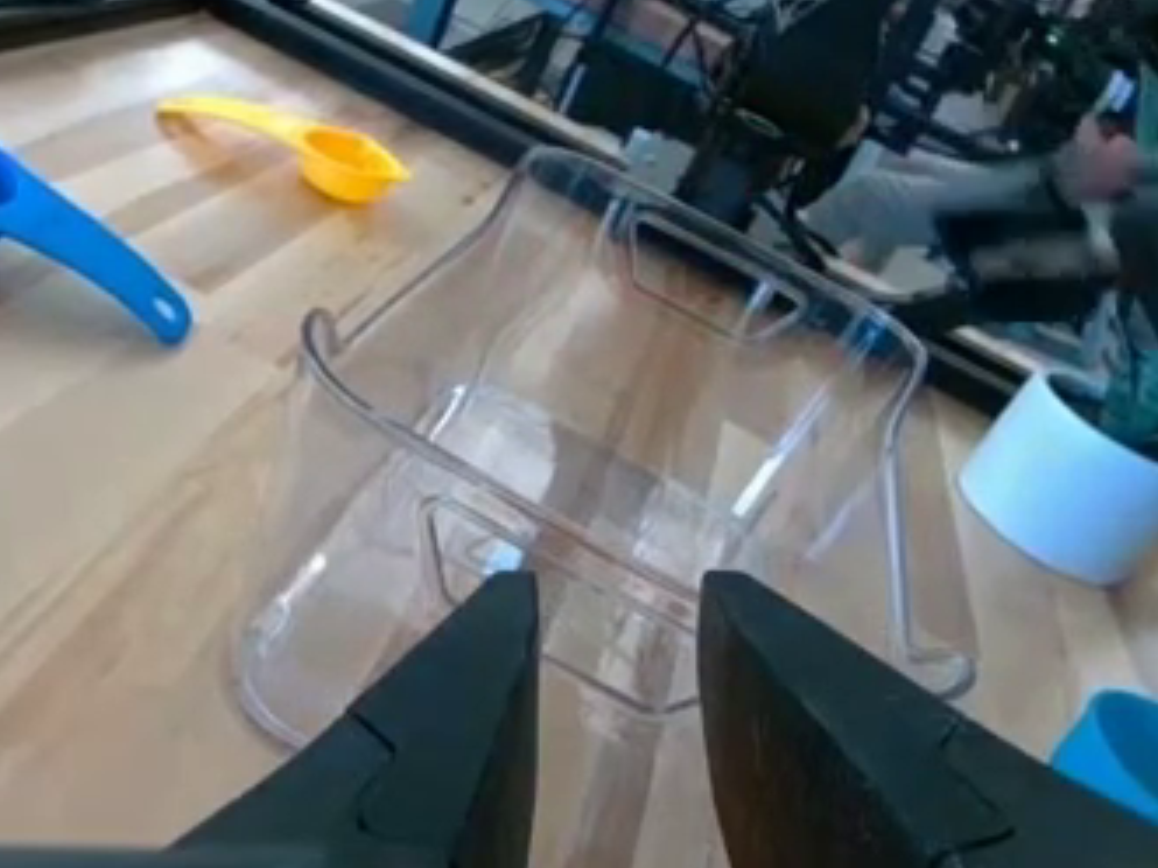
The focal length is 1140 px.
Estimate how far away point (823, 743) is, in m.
0.07
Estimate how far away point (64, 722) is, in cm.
27.2
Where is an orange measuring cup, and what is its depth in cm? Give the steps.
Location: (355, 169)
Edge pixels: (205, 96), (390, 187)
Size in the image = sqrt((390 - 205)**2 + (187 - 96)**2) = 206 px
Actual size ~ 11.1 cm
Distance = focal length * actual size / size in the image = 1140 * 11.1 / 206 = 61.4 cm
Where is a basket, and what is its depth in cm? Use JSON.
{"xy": [603, 418], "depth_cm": 51.6}
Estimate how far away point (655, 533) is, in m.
0.45
